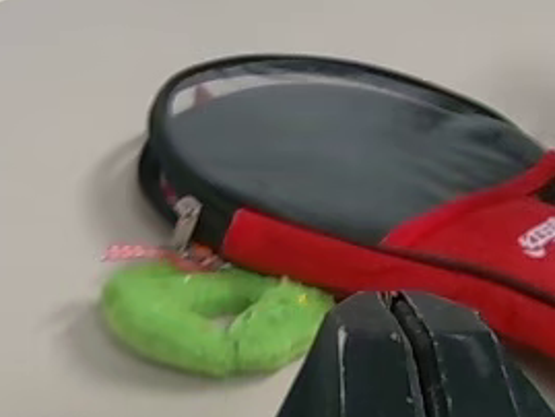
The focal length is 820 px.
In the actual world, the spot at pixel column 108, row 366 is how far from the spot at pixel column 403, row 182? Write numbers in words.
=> thirteen centimetres
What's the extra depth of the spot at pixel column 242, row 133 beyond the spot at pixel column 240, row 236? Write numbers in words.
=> seven centimetres
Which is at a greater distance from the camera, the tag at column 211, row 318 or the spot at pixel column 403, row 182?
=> the spot at pixel column 403, row 182
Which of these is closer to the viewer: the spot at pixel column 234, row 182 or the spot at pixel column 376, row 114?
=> the spot at pixel column 234, row 182
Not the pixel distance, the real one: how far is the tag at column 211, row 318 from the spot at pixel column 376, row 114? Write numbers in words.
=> fifteen centimetres
